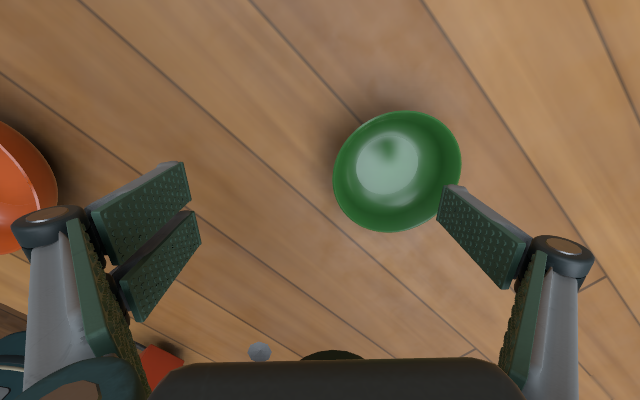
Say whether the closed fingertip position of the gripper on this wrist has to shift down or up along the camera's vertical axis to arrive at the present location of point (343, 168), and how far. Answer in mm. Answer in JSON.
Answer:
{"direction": "up", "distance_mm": 31}

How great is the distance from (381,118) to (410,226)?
10.0 centimetres

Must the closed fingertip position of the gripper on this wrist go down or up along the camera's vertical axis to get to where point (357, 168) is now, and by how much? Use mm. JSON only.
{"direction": "up", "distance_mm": 32}

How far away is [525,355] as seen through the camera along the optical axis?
0.066 metres

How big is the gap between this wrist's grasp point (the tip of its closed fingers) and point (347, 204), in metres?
0.065

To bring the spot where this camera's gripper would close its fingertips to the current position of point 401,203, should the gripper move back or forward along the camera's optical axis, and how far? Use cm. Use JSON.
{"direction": "forward", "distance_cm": 7.9}

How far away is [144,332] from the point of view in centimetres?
34.0

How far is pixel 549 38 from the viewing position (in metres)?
0.209

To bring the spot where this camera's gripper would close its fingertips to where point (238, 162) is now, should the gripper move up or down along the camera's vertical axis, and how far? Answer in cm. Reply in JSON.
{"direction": "up", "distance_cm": 3.8}

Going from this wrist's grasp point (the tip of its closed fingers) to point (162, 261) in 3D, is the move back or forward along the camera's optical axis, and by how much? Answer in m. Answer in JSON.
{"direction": "back", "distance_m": 0.036}

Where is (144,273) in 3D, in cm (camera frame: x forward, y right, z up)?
(12.6, -8.4, -3.5)

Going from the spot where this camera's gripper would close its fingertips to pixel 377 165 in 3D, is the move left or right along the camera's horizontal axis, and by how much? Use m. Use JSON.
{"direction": "right", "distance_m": 0.055}

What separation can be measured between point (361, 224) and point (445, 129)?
0.102 meters

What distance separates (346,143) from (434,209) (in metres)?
0.101

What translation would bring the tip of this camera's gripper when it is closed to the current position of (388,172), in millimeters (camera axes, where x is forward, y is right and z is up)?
(71, 66, 29)

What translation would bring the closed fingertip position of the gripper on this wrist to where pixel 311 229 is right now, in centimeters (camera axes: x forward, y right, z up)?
(10.4, -0.7, -2.9)

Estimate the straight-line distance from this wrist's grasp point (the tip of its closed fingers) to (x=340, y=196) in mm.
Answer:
56

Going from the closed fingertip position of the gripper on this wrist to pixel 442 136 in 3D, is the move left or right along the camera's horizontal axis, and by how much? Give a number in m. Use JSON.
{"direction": "right", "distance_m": 0.100}

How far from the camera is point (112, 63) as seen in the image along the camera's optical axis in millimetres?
210

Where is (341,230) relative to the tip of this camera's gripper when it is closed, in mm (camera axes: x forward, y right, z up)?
(105, 25, -30)
